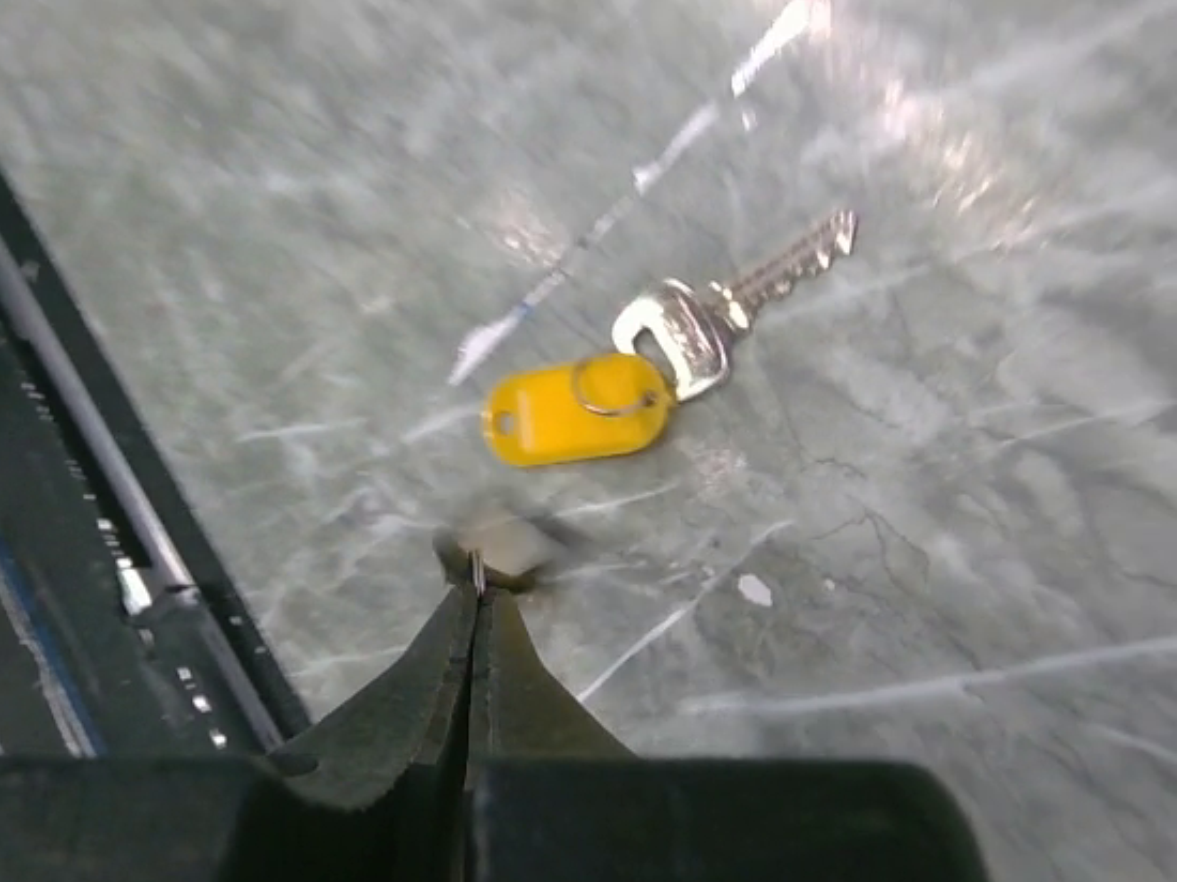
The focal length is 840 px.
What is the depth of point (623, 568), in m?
0.195
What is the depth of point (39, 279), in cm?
30.8
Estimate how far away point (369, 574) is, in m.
0.235
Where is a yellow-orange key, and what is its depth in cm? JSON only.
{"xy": [604, 405], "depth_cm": 18.5}
